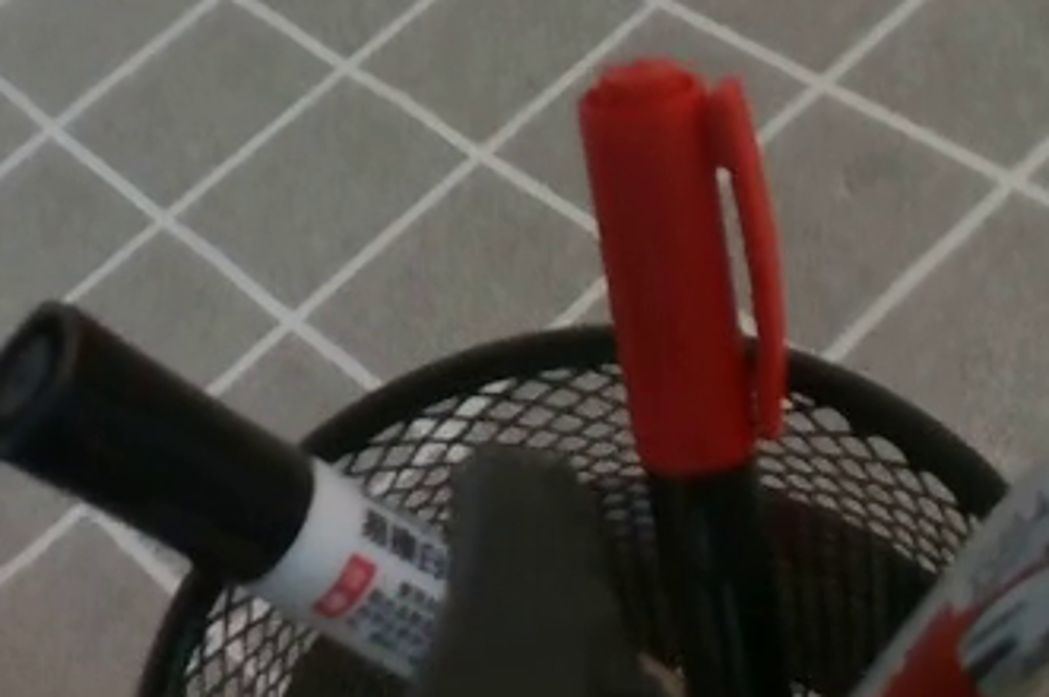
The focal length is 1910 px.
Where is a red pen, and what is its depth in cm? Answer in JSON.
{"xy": [667, 134], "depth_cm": 17.3}
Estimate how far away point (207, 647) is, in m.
0.197
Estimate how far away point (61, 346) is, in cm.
16.8
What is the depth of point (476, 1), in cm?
37.9
